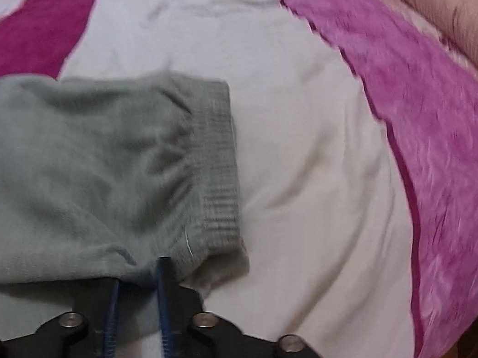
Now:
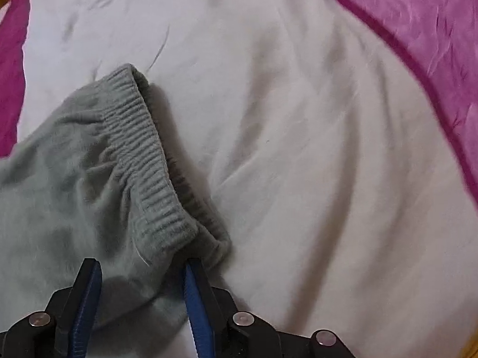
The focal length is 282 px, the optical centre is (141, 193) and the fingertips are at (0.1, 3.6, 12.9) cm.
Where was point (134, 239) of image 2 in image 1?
[187, 227]
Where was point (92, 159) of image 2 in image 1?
[173, 139]
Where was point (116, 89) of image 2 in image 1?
[212, 94]
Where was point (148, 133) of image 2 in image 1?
[228, 145]
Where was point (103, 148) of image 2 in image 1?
[183, 135]
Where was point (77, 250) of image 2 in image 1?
[109, 208]
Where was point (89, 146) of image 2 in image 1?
[175, 127]
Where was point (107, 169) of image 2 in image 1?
[179, 155]
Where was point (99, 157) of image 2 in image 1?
[178, 141]
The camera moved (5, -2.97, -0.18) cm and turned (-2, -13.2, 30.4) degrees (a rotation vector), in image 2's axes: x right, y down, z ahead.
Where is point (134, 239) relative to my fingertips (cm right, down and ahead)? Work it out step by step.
Same point in image 1: (187, 227)
Lens distortion: small
With the camera's turn undone = (187, 227) rotated by (2, 13.2, -30.4) degrees = (264, 172)
Disparity in x = 264 - 134 = 130 px
Pixels from centre = 264 - 141 = 123 px
Depth = (focal length · move right - pixels from centre · move ahead) / disparity = (282 · 5 - 123 · (-0.18)) / 130 = (1410 - (-22.14)) / 130 = 1432.14 / 130 = 11.0 cm
Right of the camera = (x - centre x) · depth / focal length = (134 - 141) · 11.0 / 282 = -0.3 cm
Down from the camera = (y - centre y) · depth / focal length = (239 - 193) · 11.0 / 282 = 1.8 cm
From the fingertips = (right, down, depth) - fingertips = (-0.3, 1.8, 11.0) - (0.1, 3.6, 12.9) = (-0.4, -1.8, -1.9) cm
If I closed now, would that point be between the fingertips? no
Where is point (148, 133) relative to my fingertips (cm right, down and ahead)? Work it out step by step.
Same point in image 1: (228, 145)
Lens distortion: small
With the camera's turn undone = (228, 145) rotated by (2, 13.2, -30.4) degrees = (259, 71)
Disparity in x = 259 - 148 = 111 px
Pixels from centre = 259 - 141 = 118 px
Depth = (focal length · move right - pixels from centre · move ahead) / disparity = (282 · 5 - 118 · (-0.18)) / 111 = (1410 - (-21.24)) / 111 = 1431.24 / 111 = 12.9 cm
Right of the camera = (x - centre x) · depth / focal length = (148 - 141) · 12.9 / 282 = 0.3 cm
Down from the camera = (y - centre y) · depth / focal length = (133 - 193) · 12.9 / 282 = -2.7 cm
From the fingertips = (right, down, depth) - fingertips = (0.3, -2.7, 12.9) - (0.1, 3.6, 12.9) = (0.2, -6.3, 0.0) cm
If I closed now, would that point be between the fingertips? no
